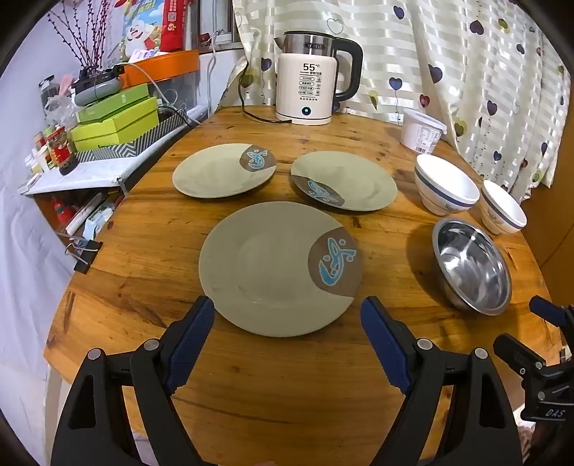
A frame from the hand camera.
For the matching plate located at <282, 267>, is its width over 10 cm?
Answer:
Yep
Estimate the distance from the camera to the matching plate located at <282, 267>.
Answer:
20.3 cm or so.
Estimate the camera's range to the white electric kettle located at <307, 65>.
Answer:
The camera is 36.3 cm from the white electric kettle located at <307, 65>.
